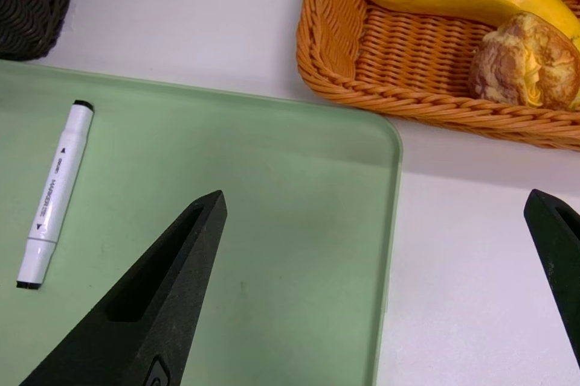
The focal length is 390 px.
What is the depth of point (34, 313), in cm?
29.1
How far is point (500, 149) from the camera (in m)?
0.337
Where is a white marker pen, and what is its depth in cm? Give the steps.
Location: (56, 195)
Opposite edges: (27, 287), (85, 101)
Size in the image = sqrt((85 - 27)^2 + (287 - 101)^2) = 195 px
Physical size ≈ 15.1 cm
Depth = focal length * physical size / size in the image = 390 * 15.1 / 195 = 30.2 cm
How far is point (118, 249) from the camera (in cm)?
30.4
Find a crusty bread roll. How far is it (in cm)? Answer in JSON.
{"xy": [528, 64], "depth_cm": 26.4}
